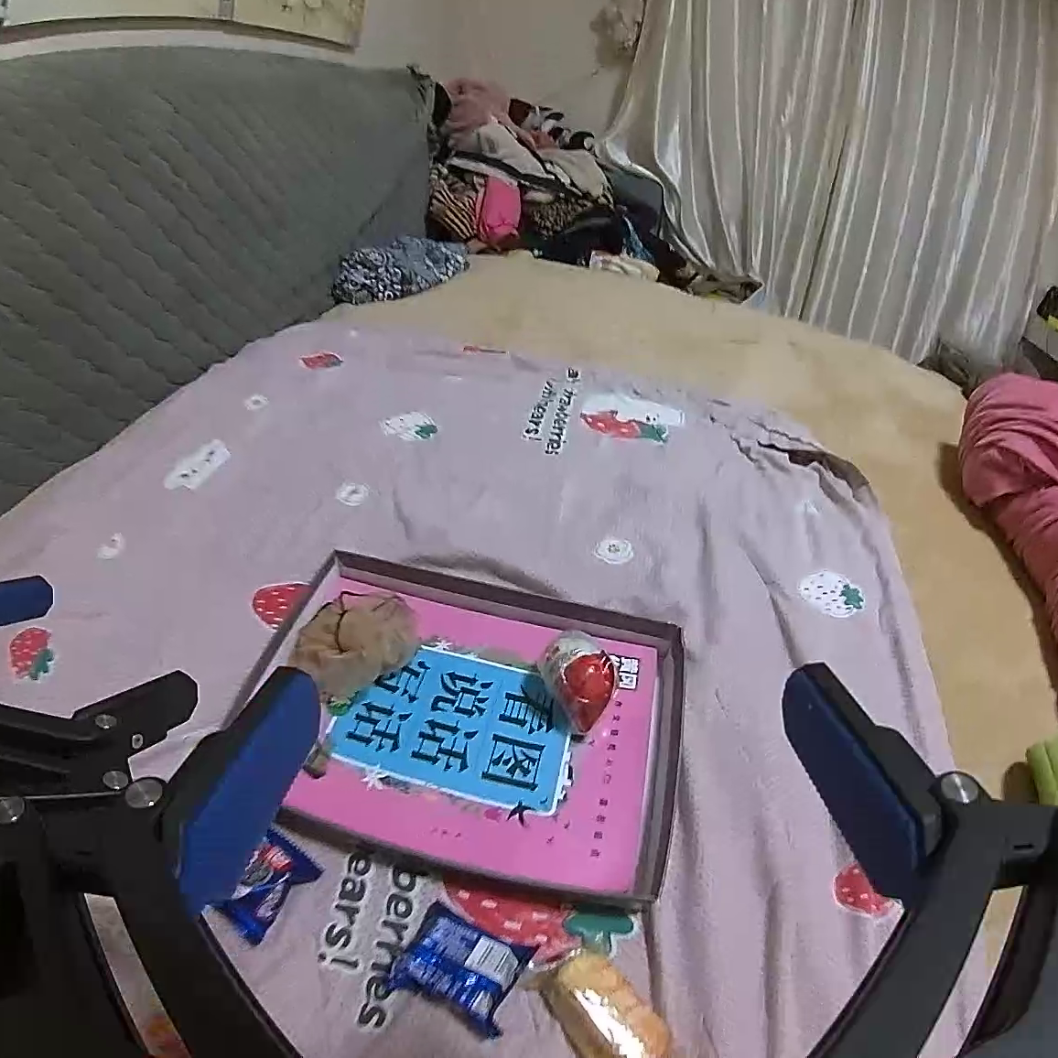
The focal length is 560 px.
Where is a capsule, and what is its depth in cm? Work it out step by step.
Location: (582, 678)
Edge pixels: (557, 638), (603, 712)
Size in pixels = sqrt((603 - 557)**2 + (712 - 638)**2) = 87 px
True size ~ 6.2 cm
Distance = focal length * true size / size in pixels = 560 * 6.2 / 87 = 39.9 cm
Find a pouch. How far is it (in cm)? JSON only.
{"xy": [355, 642], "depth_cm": 38.2}
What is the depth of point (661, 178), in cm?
209.2
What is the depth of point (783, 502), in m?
0.636
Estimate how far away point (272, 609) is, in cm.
43.2
